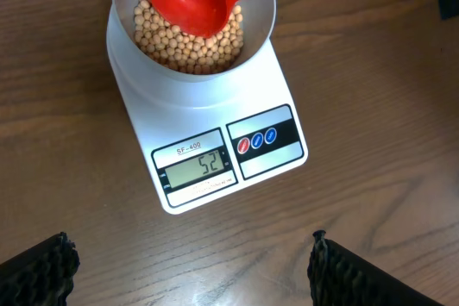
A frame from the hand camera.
- Lateral offset direction of the scale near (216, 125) relative to the TCP: left or right?
- Right.
- how much to move the arm left or right and up or down so it lines up with the red scoop
- 0.4 centimetres to the right, 7.4 centimetres up.
- L/R offset to the display from the tips?
- 0.8 centimetres to the right.
- How much more forward travel do the fingers need to be level with the red scoop?
- 18.0 centimetres.
- From the fingertips, how far forward (along the gripper axis) is the display?
- 15.7 centimetres.
